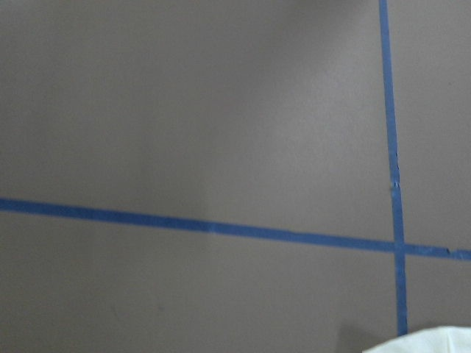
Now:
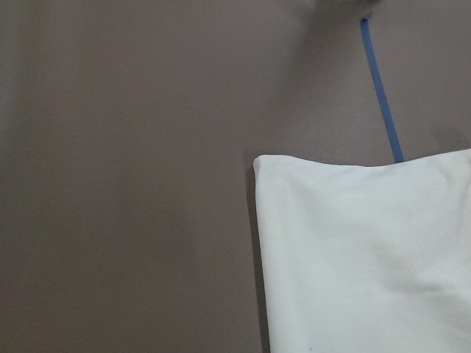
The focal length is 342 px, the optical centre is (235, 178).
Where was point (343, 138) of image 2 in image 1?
[339, 55]
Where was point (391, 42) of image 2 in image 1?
out of view
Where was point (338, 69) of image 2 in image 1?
out of view
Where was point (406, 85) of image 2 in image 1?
[410, 22]
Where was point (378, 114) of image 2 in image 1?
[377, 41]
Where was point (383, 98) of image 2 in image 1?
[385, 29]
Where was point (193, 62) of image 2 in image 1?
out of view
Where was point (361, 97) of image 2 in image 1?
[364, 23]
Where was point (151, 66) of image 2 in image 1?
out of view
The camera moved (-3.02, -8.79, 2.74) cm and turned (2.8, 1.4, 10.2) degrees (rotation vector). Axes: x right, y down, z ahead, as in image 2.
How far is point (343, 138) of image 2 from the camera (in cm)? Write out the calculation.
Match in image 1: (339, 55)
Lens distortion: small
Corrected for the turn = (339, 55) rotated by (-2.8, -1.4, -10.2) degrees = (307, 59)
Parallax in y = 59 − 138 = -79 px
Pixels from centre = 59 − 178 = -119 px
Depth = (focal length × move down − pixels from centre × move ahead) / parallax = (342 × (-8.79) − (-119) × 2.74) / (-79) = (-3006.18 − (-326.06)) / (-79) = -2680.12 / (-79) = 33.9 cm
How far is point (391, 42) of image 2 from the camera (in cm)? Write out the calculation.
Match in image 1: out of view, so can't triangulate
Depth ≈ 38.9 cm
